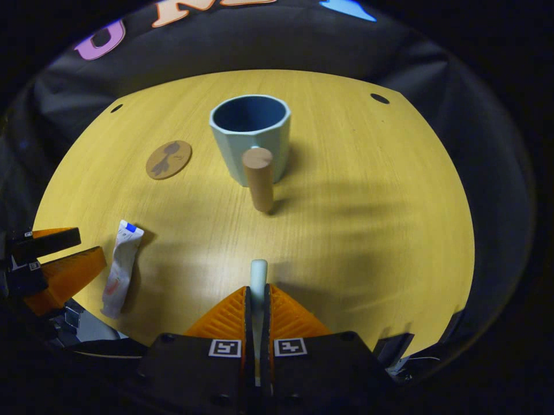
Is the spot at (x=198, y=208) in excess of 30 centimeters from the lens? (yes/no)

No

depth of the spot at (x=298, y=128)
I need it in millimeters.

273 millimeters

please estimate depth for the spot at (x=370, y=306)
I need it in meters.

0.160 meters

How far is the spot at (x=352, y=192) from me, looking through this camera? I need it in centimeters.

22.2 centimeters

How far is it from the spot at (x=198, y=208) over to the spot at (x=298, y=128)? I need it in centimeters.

20.4 centimeters

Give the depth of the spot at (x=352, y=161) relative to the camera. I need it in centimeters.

24.5 centimeters

